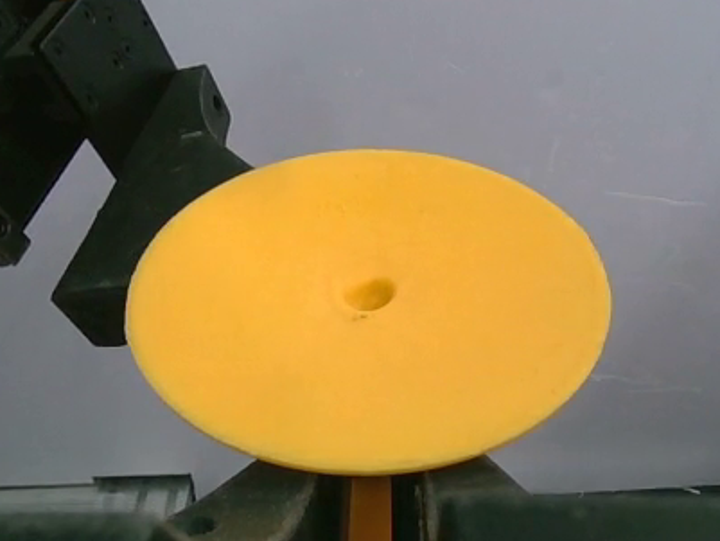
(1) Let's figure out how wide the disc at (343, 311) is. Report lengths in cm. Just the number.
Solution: 7.3
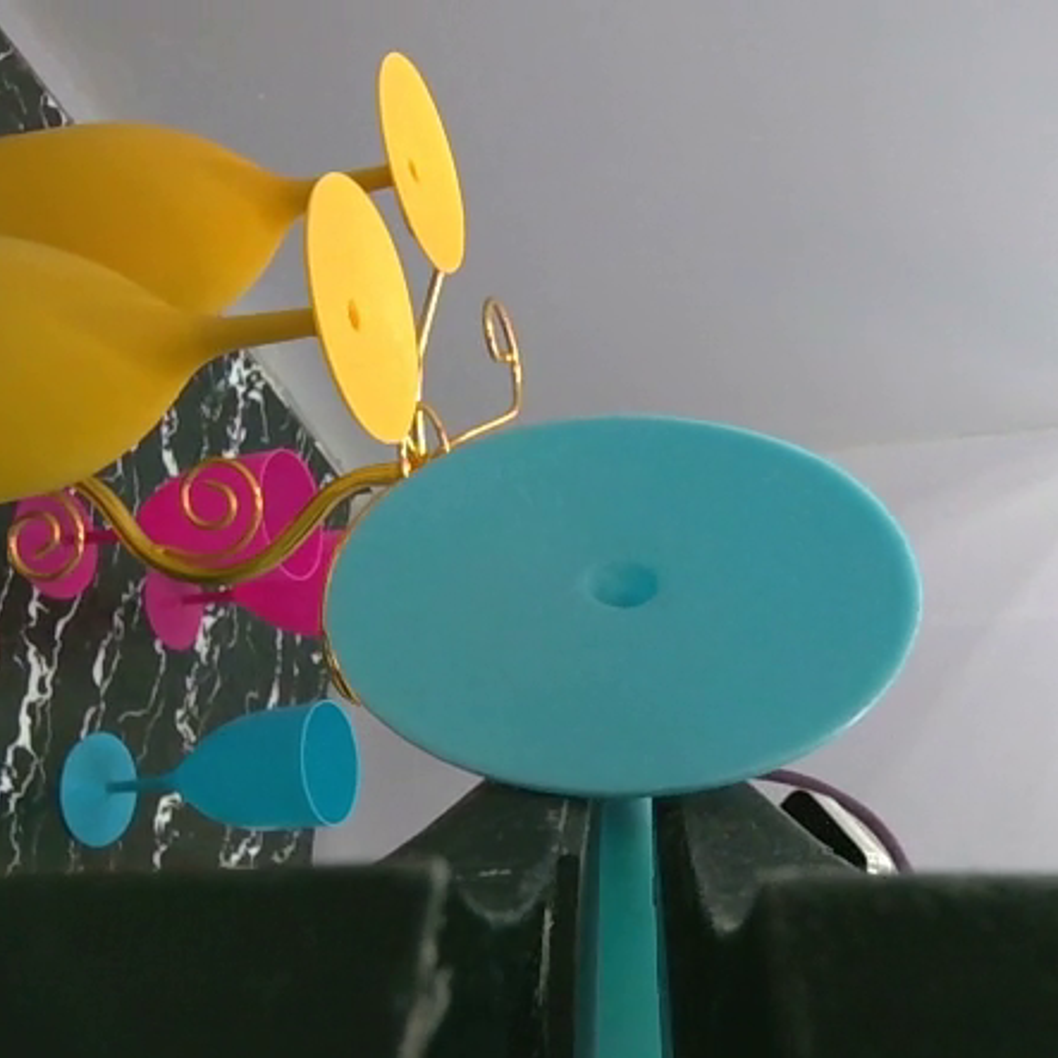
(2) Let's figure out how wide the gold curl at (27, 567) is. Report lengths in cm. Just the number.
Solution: 5.2
